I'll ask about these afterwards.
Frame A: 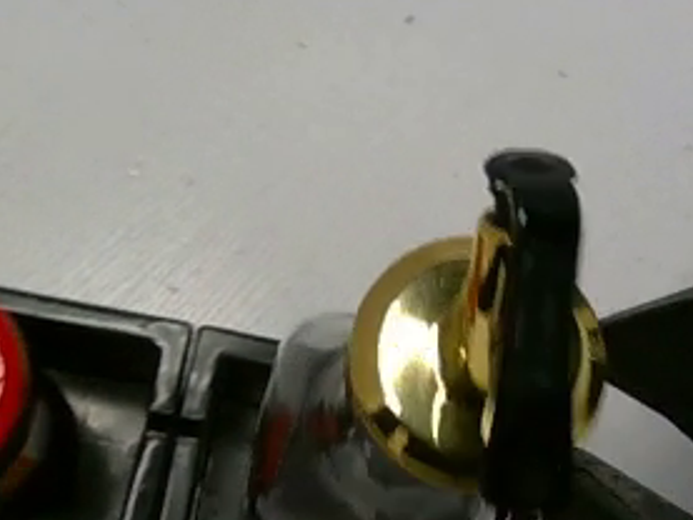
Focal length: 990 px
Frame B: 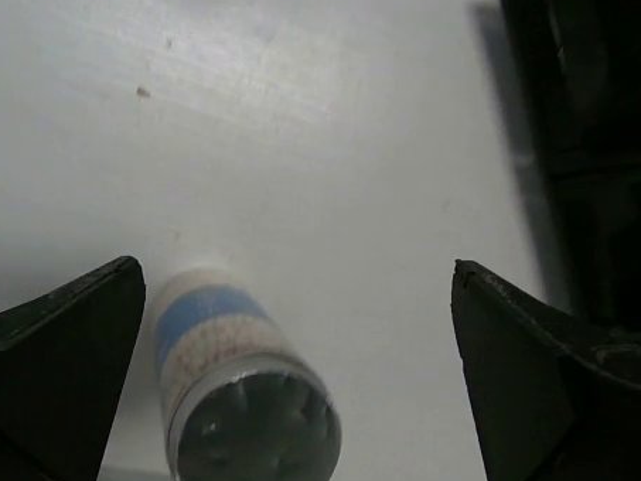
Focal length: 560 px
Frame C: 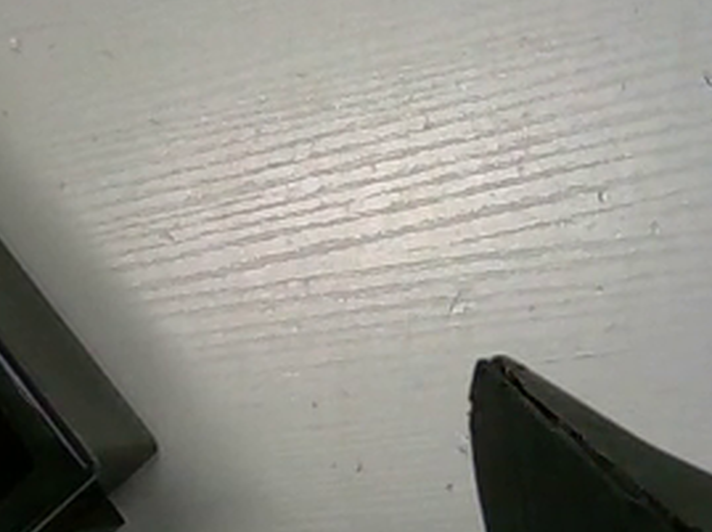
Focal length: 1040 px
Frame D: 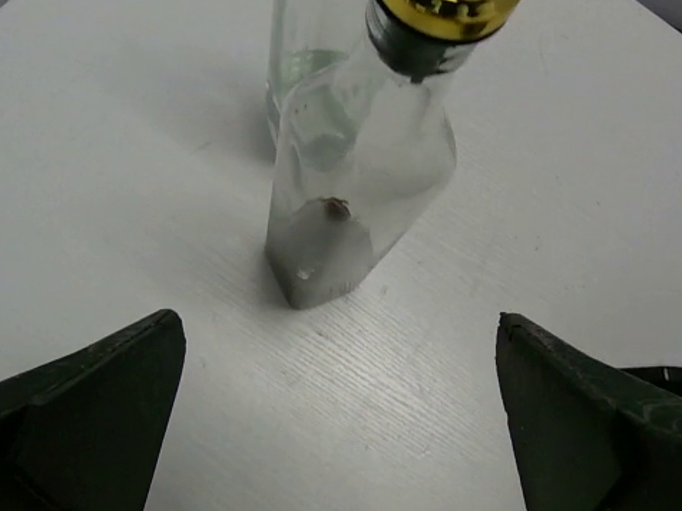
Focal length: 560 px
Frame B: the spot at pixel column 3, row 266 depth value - 11.1 inches.
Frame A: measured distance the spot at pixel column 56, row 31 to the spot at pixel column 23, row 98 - 1.4 inches.
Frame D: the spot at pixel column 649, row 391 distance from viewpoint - 3.5 inches.
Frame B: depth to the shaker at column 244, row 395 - 7.0 inches.
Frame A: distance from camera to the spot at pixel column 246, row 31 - 17.6 inches.
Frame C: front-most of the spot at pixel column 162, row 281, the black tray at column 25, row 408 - The black tray at column 25, row 408.
